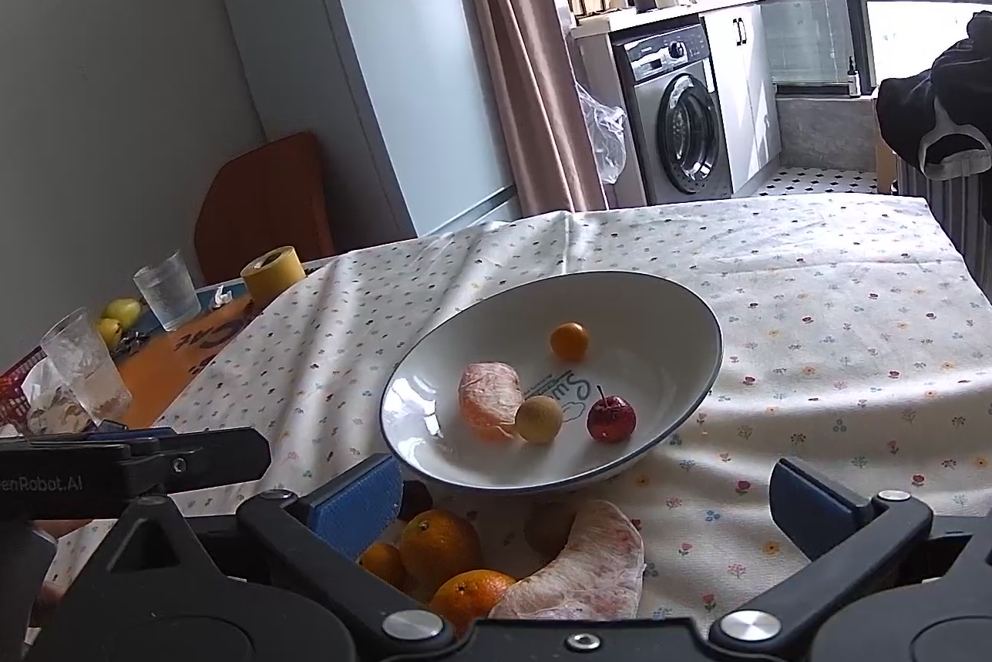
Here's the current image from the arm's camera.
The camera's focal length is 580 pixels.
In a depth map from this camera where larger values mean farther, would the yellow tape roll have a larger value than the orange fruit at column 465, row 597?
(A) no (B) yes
B

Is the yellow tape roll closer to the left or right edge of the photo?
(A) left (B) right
A

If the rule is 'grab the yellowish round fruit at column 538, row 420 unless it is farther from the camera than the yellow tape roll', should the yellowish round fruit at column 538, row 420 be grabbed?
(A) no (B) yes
B

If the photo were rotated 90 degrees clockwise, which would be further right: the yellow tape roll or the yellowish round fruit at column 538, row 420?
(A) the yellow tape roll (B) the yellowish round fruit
A

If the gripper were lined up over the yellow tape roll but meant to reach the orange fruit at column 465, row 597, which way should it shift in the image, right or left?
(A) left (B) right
B

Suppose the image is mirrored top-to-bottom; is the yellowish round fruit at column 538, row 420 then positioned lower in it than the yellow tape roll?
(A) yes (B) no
B

